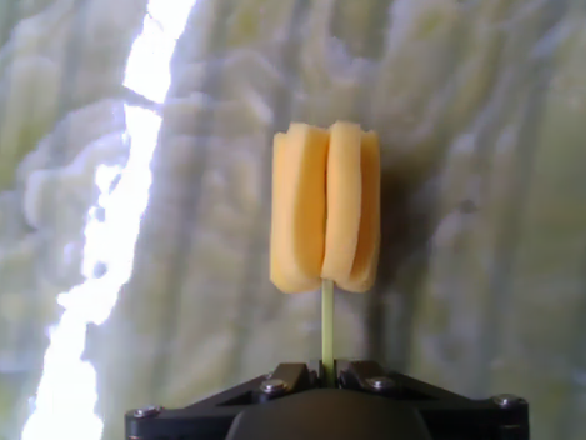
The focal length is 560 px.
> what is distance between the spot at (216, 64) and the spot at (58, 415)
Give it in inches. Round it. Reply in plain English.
The vector from the spot at (216, 64) to the spot at (58, 415) has a length of 8 inches.
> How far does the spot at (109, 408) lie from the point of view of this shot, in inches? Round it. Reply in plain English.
In camera coordinates, the spot at (109, 408) has a depth of 12 inches.
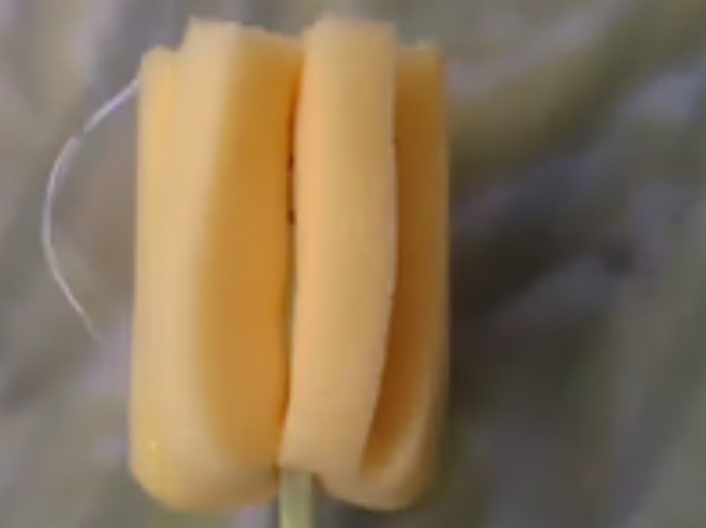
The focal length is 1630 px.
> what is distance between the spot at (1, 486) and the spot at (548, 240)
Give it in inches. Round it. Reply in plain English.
The vector from the spot at (1, 486) to the spot at (548, 240) has a length of 4 inches.
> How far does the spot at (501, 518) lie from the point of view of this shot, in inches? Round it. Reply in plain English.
In camera coordinates, the spot at (501, 518) has a depth of 12 inches.
